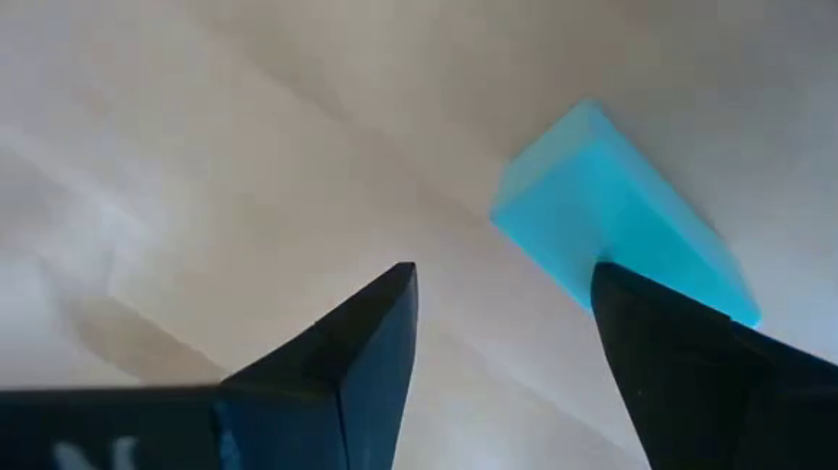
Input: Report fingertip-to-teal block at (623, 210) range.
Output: 31 millimetres.
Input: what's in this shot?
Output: Two dark gripper jaws over a beige, streaky surface, with a bright blue rectangular block by the right jaw.
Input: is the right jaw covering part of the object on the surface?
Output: Yes, its tip hides part of the object's lower edge.
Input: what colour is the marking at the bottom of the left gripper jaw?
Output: White
